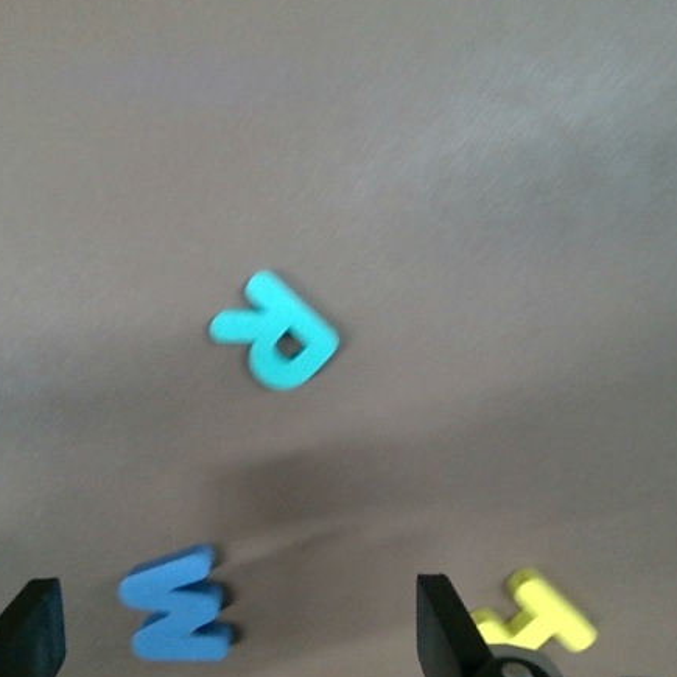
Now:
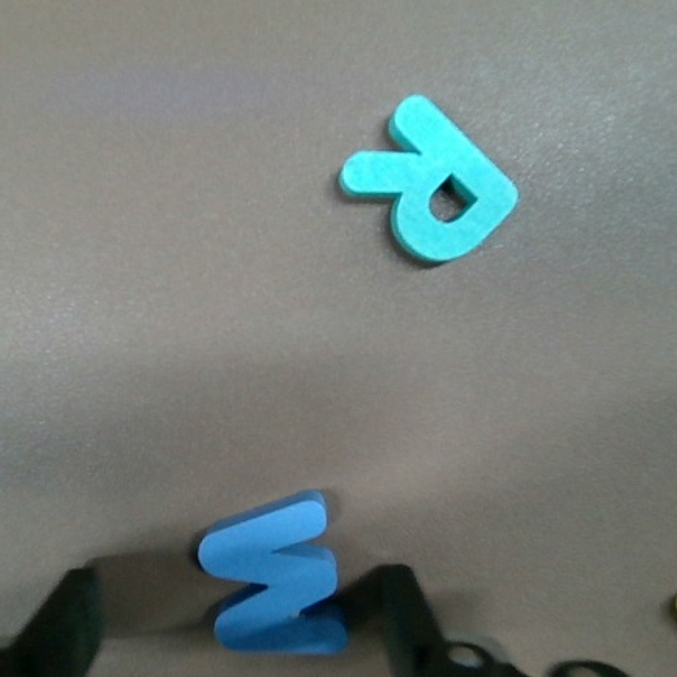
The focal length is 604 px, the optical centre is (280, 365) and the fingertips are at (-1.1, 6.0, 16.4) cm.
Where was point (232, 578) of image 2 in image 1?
[143, 608]
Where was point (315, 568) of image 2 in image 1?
[203, 601]
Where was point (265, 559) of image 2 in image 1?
[166, 595]
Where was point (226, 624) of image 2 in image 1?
[139, 640]
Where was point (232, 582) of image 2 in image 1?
[143, 611]
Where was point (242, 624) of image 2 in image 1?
[151, 640]
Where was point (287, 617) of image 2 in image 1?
[183, 634]
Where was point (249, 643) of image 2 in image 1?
[157, 652]
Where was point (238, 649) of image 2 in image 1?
[149, 656]
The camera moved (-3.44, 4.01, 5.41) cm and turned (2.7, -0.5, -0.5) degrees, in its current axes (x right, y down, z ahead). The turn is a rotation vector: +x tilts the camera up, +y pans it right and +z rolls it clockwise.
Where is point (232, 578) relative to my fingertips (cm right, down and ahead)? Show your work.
Same point in image 1: (143, 608)
Lens distortion: small
With the camera's turn undone = (143, 608) rotated by (-2.7, 0.5, 0.5) degrees = (144, 640)
Shift in x = 144 − 232 = -88 px
Pixels from centre = 144 − 280 = -136 px
Depth = (focal length × move right − pixels from centre × move ahead) ÷ shift = (604 × (-3.44) − (-136) × 5.41) ÷ (-88) = (-2077.76 − (-735.76)) ÷ (-88) = -1342 ÷ (-88) = 15.2 cm
Right of the camera = (x − centre x) × depth ÷ focal length = (232 − 280) × 15.2 ÷ 604 = -1.2 cm
Down from the camera = (y − centre y) × depth ÷ focal length = (578 − 365) × 15.2 ÷ 604 = 5.4 cm
Offset = (right, down, depth) − fingertips = (-1.2, 5.4, 15.2) − (-1.1, 6.0, 16.4) = (-0.1, -0.6, -1.2) cm
Would the fingertips close on that exact spot? yes
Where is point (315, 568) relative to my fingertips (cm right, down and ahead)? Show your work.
Same point in image 1: (203, 601)
Lens distortion: small
With the camera's turn undone = (203, 601) rotated by (-2.7, 0.5, 0.5) degrees = (205, 633)
Shift in x = 205 − 315 = -110 px
Pixels from centre = 205 − 280 = -75 px
Depth = (focal length × move right − pixels from centre × move ahead) ÷ shift = (604 × (-3.44) − (-75) × 5.41) ÷ (-110) = (-2077.76 − (-405.75)) ÷ (-110) = -1672.01 ÷ (-110) = 15.2 cm
Right of the camera = (x − centre x) × depth ÷ focal length = (315 − 280) × 15.2 ÷ 604 = 0.9 cm
Down from the camera = (y − centre y) × depth ÷ focal length = (568 − 365) × 15.2 ÷ 604 = 5.1 cm
Offset = (right, down, depth) − fingertips = (0.9, 5.1, 15.2) − (-1.1, 6.0, 16.4) = (2.0, -0.9, -1.2) cm
Would the fingertips close on that exact spot? yes
